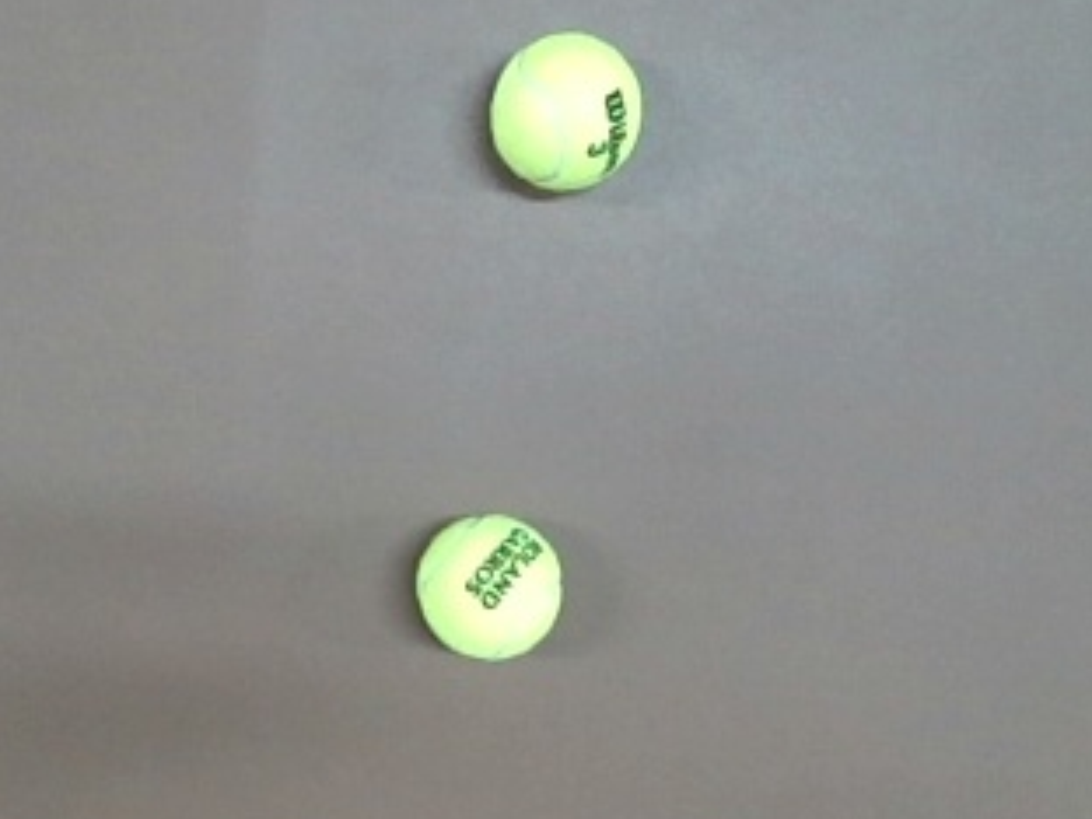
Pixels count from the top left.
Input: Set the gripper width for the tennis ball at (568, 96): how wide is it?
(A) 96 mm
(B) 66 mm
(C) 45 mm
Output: (B) 66 mm
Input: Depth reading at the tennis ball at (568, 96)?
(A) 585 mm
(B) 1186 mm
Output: (A) 585 mm
